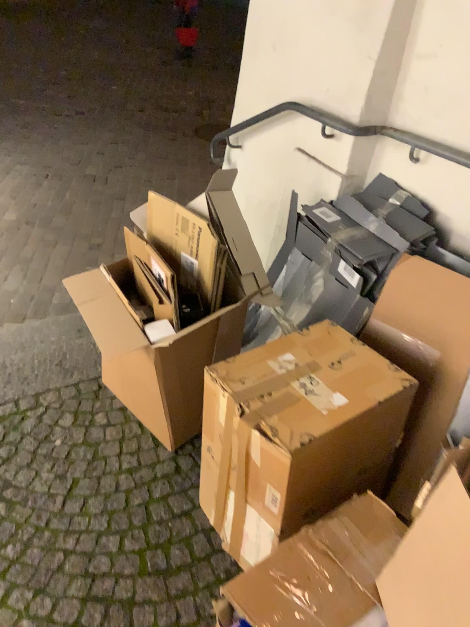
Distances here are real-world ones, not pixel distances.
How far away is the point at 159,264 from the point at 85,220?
2455 millimetres

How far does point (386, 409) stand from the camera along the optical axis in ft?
3.94

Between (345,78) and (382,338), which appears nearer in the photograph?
(382,338)

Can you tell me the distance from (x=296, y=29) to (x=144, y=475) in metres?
1.72

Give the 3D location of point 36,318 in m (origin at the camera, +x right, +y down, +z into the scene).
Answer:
(-0.99, 0.06, 2.63)

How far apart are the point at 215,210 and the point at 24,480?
39.2 inches

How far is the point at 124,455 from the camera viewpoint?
166 cm

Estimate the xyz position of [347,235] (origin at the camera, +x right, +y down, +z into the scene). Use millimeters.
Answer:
(366, -231, 1685)

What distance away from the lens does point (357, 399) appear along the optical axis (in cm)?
120

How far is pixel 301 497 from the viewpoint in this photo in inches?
43.6

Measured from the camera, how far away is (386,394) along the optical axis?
121 centimetres

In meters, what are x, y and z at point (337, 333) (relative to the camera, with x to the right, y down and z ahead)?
(0.29, 0.07, 1.44)

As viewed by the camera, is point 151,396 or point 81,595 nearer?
point 81,595

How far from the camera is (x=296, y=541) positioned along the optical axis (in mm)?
1089

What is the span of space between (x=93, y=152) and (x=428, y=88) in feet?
12.9

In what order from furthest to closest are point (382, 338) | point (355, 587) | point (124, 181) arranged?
point (124, 181) → point (382, 338) → point (355, 587)

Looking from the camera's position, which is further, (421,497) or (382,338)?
(382,338)

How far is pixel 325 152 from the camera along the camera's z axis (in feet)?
6.49

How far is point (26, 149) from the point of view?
4.86m

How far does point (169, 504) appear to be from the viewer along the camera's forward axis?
1.51 m

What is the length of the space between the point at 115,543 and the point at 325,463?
653 mm

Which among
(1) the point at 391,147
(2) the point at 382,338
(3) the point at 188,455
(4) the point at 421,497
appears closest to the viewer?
(4) the point at 421,497

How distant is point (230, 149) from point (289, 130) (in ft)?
1.46
